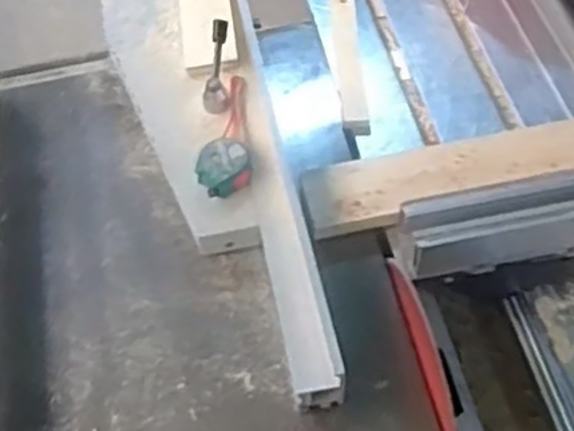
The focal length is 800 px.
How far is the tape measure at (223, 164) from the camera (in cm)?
95.1
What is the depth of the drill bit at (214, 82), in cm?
102.2
